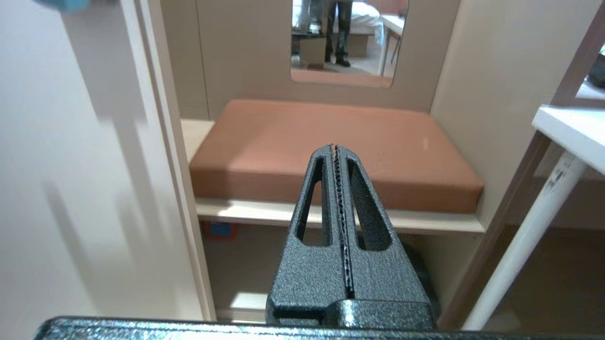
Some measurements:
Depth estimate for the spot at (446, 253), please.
85.4 cm
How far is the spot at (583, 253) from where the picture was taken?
121.4 cm
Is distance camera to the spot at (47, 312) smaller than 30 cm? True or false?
false
